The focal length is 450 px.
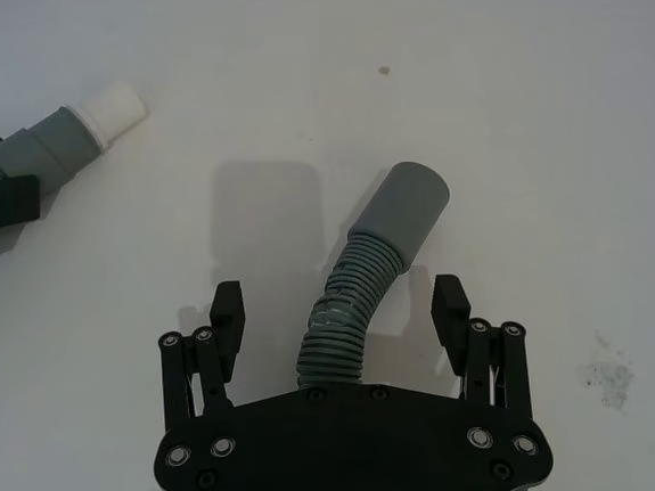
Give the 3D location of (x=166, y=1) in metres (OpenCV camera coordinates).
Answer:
(-0.090, -0.136, 0.243)

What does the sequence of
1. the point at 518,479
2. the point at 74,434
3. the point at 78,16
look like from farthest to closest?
the point at 78,16 → the point at 74,434 → the point at 518,479

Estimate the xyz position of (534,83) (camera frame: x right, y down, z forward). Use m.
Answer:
(0.101, -0.079, 0.217)

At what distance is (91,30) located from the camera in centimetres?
24.0

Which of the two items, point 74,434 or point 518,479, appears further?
point 74,434

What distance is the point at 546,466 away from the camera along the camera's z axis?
99 mm

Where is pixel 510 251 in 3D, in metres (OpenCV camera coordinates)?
(0.078, 0.002, 0.194)

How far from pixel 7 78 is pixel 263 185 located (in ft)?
0.523

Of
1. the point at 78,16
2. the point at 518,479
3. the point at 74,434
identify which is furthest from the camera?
the point at 78,16

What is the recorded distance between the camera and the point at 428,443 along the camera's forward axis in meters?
0.101

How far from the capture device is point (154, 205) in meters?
0.201

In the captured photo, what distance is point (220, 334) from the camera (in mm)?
156

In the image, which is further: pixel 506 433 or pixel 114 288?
pixel 114 288

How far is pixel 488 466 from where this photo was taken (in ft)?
0.317

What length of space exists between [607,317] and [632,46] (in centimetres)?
14.0

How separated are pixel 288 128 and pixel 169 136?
58 mm

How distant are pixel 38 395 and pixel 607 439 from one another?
22.0 cm

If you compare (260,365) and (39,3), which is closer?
(260,365)

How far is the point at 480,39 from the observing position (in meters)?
0.226

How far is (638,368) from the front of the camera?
0.176m

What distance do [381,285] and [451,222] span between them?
62 mm

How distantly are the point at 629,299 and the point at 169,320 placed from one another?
0.616ft

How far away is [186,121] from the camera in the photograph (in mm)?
217
